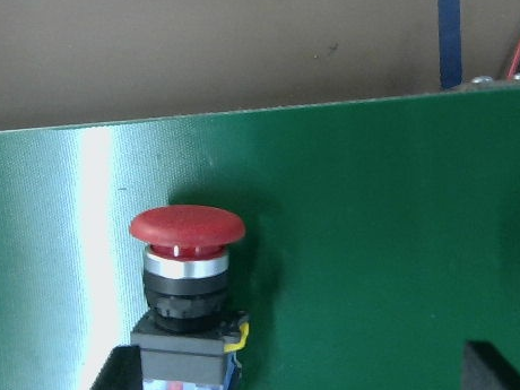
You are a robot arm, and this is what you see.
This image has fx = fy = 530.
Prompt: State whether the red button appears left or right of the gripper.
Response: Left.

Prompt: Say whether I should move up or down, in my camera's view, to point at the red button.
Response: Up.

